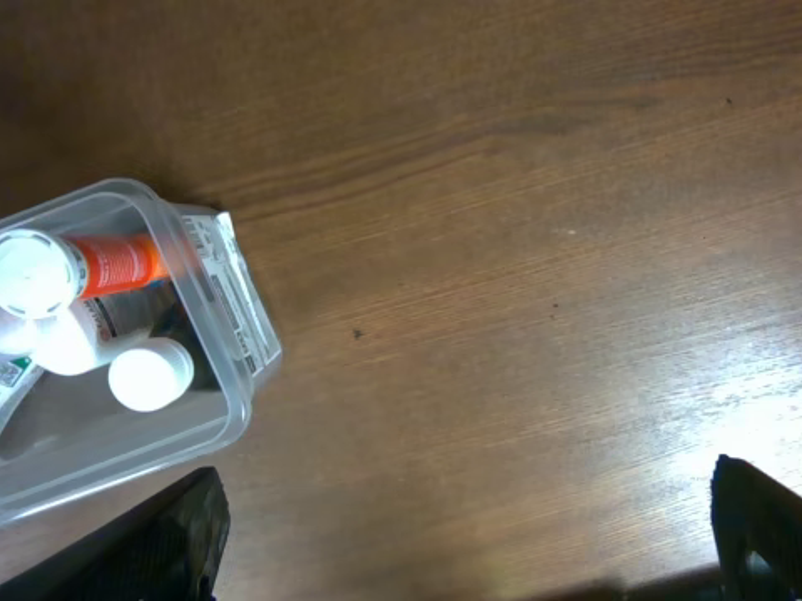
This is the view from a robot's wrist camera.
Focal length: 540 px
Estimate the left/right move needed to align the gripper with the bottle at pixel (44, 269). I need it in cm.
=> 15.3cm to the left
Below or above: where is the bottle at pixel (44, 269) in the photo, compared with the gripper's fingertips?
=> above
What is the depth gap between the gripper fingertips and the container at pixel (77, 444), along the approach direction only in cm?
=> 21.9cm
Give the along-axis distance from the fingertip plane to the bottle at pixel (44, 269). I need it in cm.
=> 11.7cm
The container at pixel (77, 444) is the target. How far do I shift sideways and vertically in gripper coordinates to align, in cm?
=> 25.3cm to the left and 17.2cm down
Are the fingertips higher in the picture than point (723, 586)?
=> yes
